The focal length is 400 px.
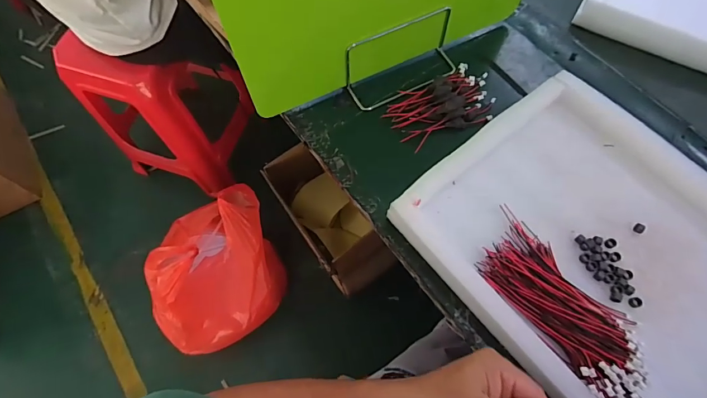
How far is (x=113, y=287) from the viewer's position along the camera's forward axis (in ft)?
3.863

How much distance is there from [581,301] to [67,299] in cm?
134.5

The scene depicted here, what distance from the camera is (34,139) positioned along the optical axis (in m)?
1.384

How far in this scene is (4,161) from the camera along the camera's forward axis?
4.146 feet

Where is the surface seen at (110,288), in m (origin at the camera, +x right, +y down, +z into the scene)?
(-0.721, 0.265, 1.178)

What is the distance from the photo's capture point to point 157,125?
1010mm

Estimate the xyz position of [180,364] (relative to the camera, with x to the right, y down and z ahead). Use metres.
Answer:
(-0.472, 0.451, 1.079)

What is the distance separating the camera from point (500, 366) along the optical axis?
30.2cm

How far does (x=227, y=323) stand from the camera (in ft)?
3.212

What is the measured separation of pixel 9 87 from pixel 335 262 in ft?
5.023

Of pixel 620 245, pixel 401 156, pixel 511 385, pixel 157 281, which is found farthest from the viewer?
pixel 157 281

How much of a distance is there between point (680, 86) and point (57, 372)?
1.520 meters

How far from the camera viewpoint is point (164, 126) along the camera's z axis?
1.013 meters

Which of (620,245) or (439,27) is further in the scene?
(439,27)

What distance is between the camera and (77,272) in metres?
1.194

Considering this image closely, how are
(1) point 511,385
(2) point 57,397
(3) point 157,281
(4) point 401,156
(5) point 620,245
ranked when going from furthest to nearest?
(2) point 57,397 → (3) point 157,281 → (4) point 401,156 → (5) point 620,245 → (1) point 511,385

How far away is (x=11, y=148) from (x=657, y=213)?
1707 millimetres

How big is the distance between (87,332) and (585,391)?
126.7cm

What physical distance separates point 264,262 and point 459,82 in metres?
0.716

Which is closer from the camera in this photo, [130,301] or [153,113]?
[153,113]

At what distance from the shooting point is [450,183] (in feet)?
1.501

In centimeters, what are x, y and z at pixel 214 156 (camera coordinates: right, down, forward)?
(-40.5, -12.3, 115.4)

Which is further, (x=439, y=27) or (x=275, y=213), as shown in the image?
(x=275, y=213)
